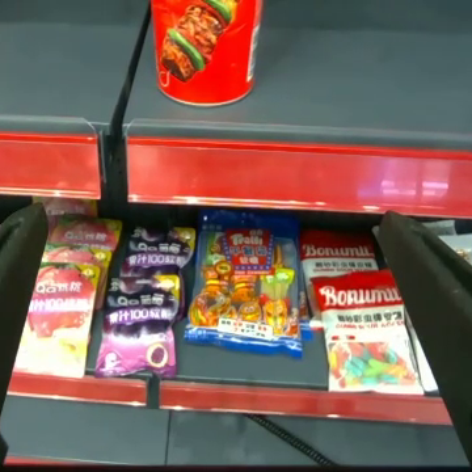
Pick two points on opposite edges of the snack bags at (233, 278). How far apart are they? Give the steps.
Real size ≈ 15.1 cm
Edge pixels: (195, 274), (298, 287)
Apparent size = sqrt((298 - 195)^2 + (287 - 274)^2) = 104 px
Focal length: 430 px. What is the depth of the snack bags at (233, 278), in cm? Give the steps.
Distance = focal length * real size / apparent size = 430 * 15.1 / 104 = 62.4 cm
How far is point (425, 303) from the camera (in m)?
0.104
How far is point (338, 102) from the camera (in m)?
0.272
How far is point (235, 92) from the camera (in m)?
0.268
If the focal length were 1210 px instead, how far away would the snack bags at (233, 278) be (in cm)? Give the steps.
Distance = focal length * real size / apparent size = 1210 * 15.1 / 104 = 175.7 cm
